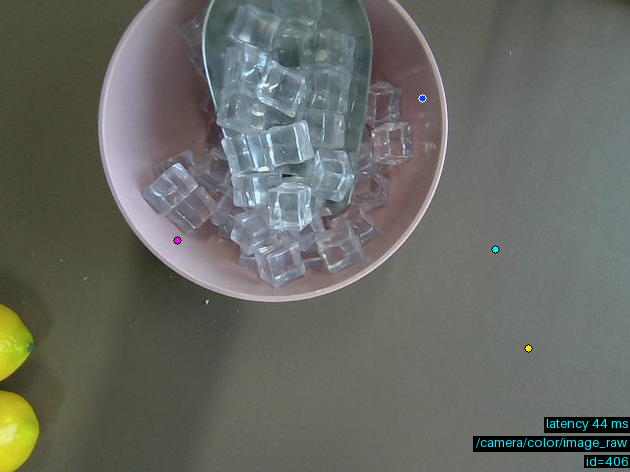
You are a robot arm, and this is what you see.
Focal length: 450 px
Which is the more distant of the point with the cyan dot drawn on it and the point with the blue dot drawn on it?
The point with the cyan dot drawn on it
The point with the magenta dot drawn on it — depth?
11.3 inches
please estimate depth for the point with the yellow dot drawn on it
13.9 inches
